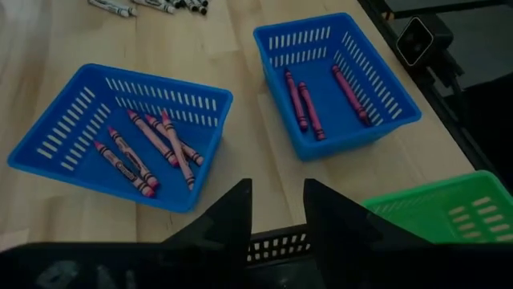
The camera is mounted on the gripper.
1. Which side, left or right, should the arm veer to deliberately nudge the blue tray at (54, 153)?
left
2. Fill the blank with right or left so the sentence is correct for the camera view: 'The gripper is not to the ___ of the red crayon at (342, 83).'
right
